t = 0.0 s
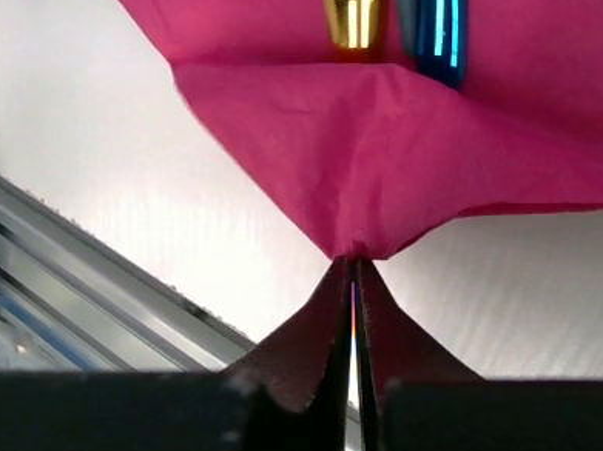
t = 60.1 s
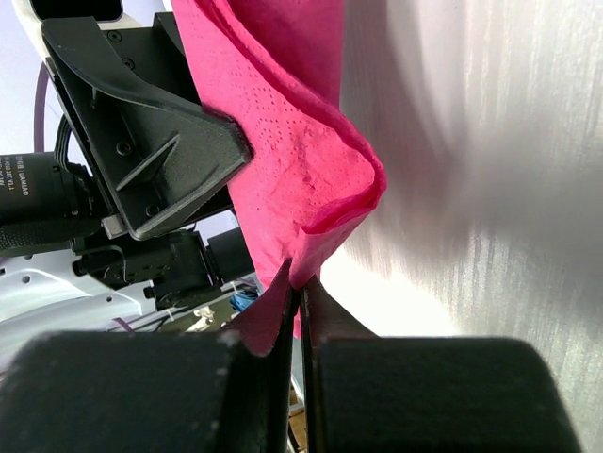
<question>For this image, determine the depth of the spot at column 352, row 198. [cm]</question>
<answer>around 10.4 cm</answer>
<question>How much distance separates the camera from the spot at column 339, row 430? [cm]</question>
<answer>around 2.9 cm</answer>
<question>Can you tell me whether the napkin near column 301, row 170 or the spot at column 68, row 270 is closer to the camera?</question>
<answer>the napkin near column 301, row 170</answer>
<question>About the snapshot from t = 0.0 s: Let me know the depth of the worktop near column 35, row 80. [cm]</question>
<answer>around 24.4 cm</answer>
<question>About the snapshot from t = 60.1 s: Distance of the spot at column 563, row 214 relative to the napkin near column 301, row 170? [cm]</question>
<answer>around 6.4 cm</answer>
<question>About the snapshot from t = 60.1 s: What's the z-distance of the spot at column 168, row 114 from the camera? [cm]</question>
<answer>around 12.9 cm</answer>
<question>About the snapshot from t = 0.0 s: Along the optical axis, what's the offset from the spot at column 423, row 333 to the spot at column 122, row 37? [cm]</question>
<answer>around 10.4 cm</answer>
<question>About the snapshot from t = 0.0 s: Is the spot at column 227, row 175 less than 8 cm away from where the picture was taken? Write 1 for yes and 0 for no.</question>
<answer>0</answer>
